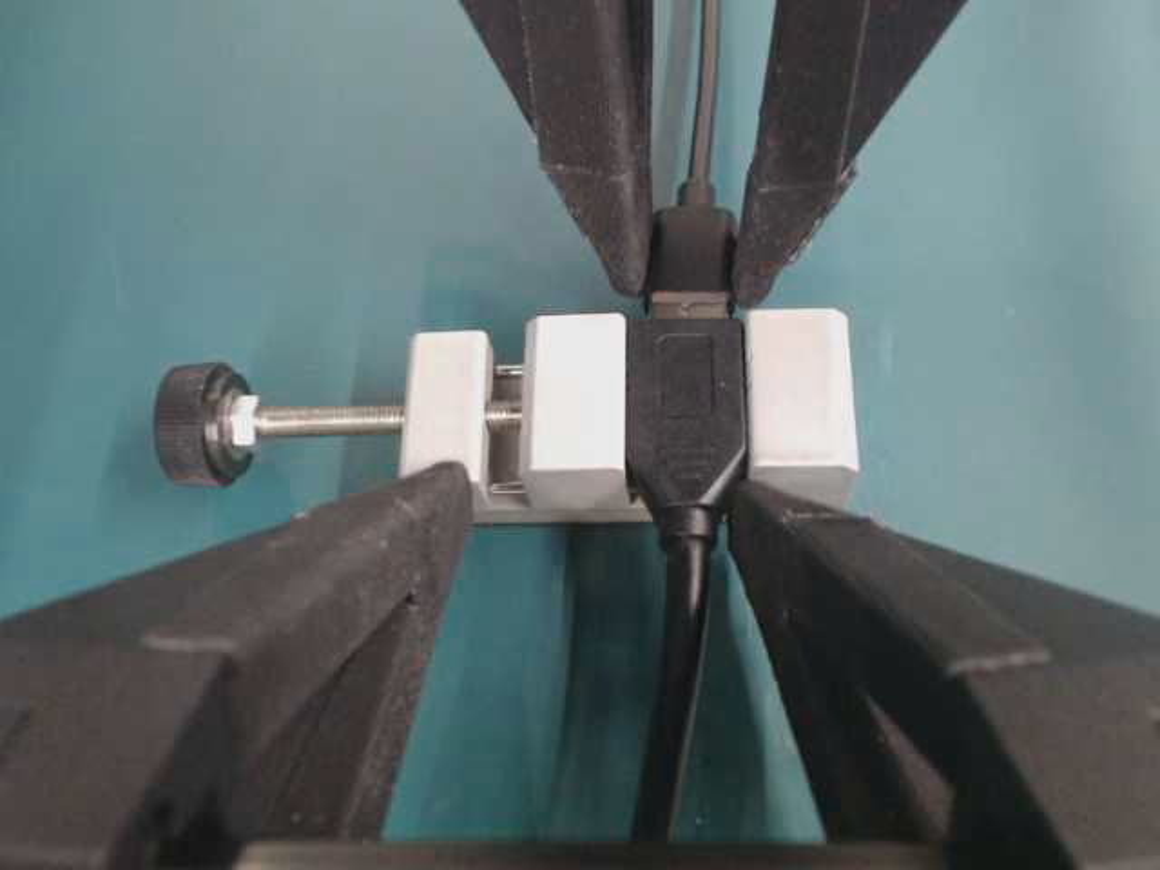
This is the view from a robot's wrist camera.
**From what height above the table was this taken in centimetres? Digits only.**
17

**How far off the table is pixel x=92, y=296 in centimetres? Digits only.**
0

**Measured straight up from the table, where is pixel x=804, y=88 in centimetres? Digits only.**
7

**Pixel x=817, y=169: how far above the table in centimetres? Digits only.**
6

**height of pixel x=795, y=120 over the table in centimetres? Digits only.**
7

